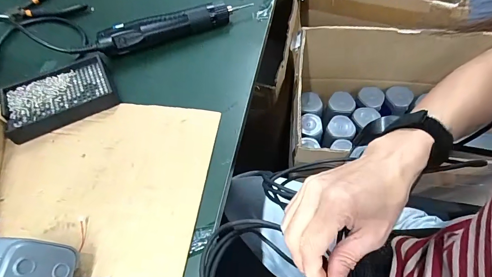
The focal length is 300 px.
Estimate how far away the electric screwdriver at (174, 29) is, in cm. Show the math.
Opposite edges: (94, 45), (253, 6)
Physical size parallel to the image plane ≈ 25.4 cm
Size in pixels = √((253 − 94)² + (45 − 6)²) = 164 px
Depth = focal length × physical size ÷ size in pixels = 300 × 25.4 ÷ 164 = 46.5 cm
